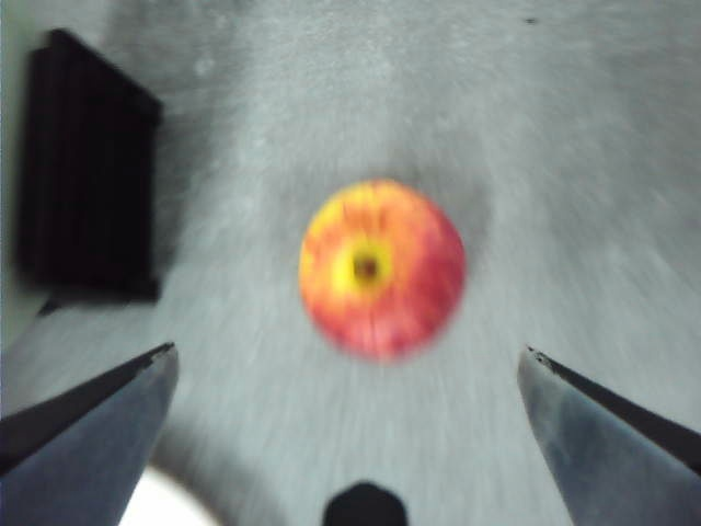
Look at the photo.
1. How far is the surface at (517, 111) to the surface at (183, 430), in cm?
23.9 centimetres.
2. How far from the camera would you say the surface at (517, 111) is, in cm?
25.2 centimetres.
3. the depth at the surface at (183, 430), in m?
0.261 metres.
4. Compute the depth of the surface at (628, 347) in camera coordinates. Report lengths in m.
0.225 metres.
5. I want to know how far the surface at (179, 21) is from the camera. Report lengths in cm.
30.5 centimetres.
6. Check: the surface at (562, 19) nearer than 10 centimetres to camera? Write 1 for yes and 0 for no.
0
